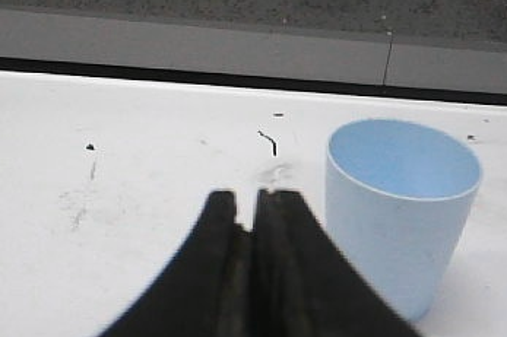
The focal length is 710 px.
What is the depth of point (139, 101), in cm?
55.9
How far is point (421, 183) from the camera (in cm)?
38.5
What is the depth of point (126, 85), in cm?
58.0
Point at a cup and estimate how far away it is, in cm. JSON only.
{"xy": [402, 212], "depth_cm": 32.0}
